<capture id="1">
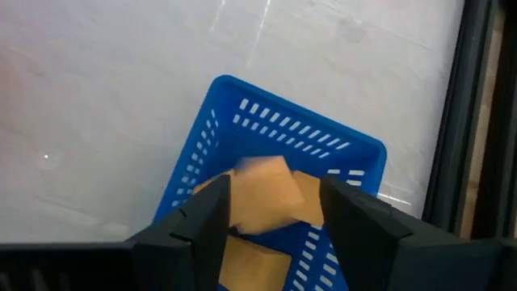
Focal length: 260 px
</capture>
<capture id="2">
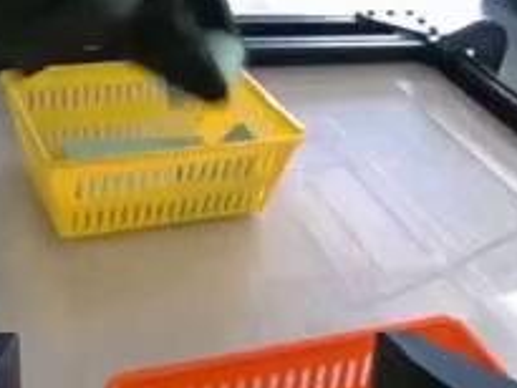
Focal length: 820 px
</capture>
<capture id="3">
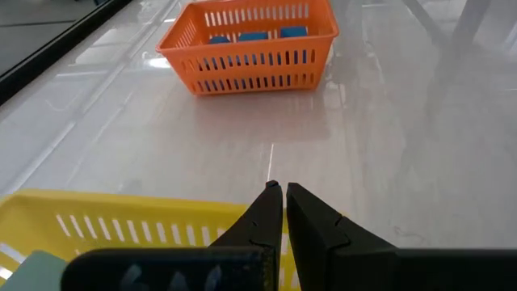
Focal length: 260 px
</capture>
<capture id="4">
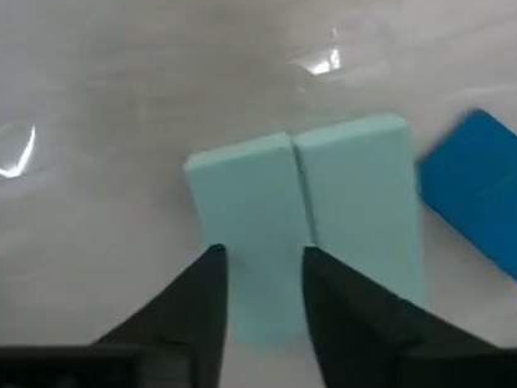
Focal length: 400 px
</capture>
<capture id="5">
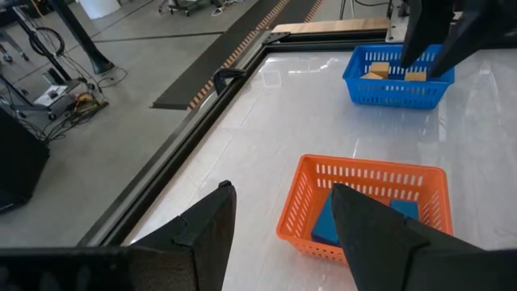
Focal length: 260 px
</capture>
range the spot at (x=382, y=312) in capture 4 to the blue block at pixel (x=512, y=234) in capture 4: 9 cm
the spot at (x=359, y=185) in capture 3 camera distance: 18 cm
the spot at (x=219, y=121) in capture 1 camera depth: 17 cm
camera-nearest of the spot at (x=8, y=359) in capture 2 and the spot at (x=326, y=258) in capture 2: the spot at (x=8, y=359) in capture 2
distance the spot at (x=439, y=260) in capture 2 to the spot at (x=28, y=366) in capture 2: 24 cm
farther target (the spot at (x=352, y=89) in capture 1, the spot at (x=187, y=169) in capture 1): the spot at (x=352, y=89) in capture 1
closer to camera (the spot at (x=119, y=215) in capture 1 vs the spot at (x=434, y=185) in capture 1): the spot at (x=119, y=215) in capture 1
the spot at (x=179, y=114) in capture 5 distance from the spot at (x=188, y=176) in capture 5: 186 cm
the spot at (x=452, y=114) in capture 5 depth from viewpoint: 40 cm
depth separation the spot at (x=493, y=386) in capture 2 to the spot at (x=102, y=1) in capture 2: 18 cm
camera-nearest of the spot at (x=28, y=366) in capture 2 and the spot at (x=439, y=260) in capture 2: the spot at (x=28, y=366) in capture 2
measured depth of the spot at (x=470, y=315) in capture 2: 44 cm
